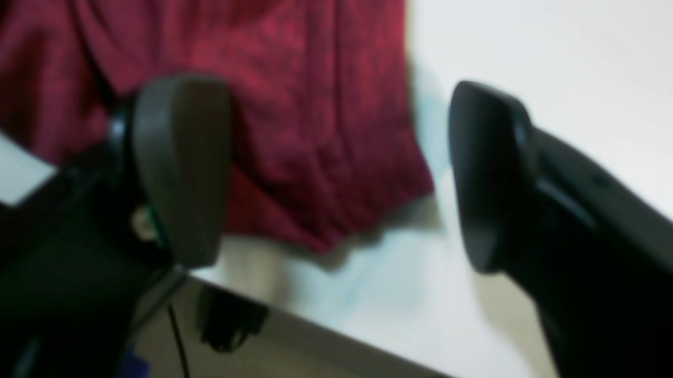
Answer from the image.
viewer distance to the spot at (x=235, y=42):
12.5 centimeters.
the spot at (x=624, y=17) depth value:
12.0 centimeters.
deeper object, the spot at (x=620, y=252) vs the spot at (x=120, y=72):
The spot at (x=120, y=72).
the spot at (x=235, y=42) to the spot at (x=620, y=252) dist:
10.4 centimeters.
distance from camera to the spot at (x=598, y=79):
12.5 centimeters.
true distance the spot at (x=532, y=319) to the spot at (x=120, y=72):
14.3 centimeters.
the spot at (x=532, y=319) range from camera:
14.4 centimeters.
